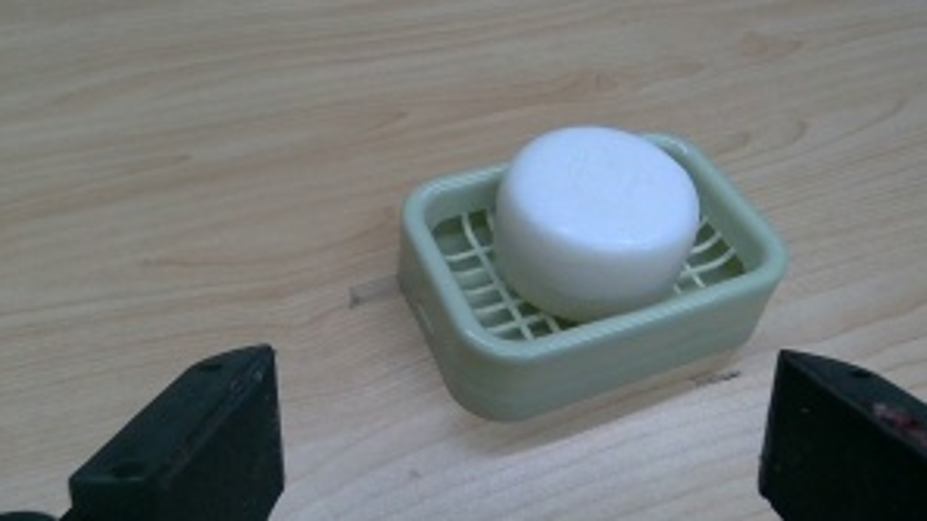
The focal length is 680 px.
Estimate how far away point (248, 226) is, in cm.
26.8
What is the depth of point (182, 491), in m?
0.070
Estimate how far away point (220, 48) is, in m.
0.337
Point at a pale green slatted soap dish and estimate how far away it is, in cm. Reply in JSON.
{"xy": [607, 357], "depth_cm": 21.4}
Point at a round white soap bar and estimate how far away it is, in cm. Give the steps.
Location: (597, 216)
Edges: (501, 178), (683, 268)
Apparent size = √((683 - 501)² + (268 - 178)²) = 203 px
Real size ≈ 6.4 cm
Depth = focal length · real size / apparent size = 680 · 6.4 / 203 = 21.4 cm
